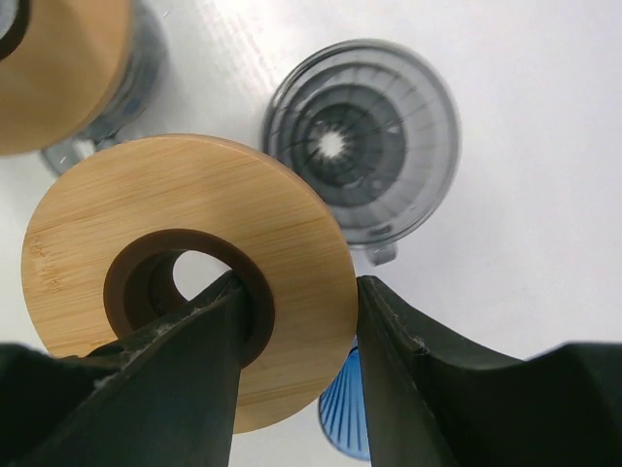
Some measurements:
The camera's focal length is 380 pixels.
(1) Could you estimate how far the surface at (24, 66) is from the camera in centimetres?
Solution: 14.1 cm.
(2) distance from camera to the surface at (557, 68) in centimetres?
Solution: 28.3 cm.
(3) So how far away from us is the surface at (514, 299) in this picture in centimetres?
Solution: 33.4 cm.
(4) Let me know the depth of the surface at (288, 330). (in centimetres)
Solution: 13.7 cm.
(5) For this image, determine the depth of the surface at (61, 350). (in centimetres)
Solution: 14.2 cm.
(6) Tell me whether the surface at (201, 171) is closer to the camera than the surface at (512, 333). Yes or no?
Solution: Yes.
(7) Give an estimate of the distance between the surface at (201, 171) and the surface at (514, 299). (in centimetres)
Solution: 31.4 cm.
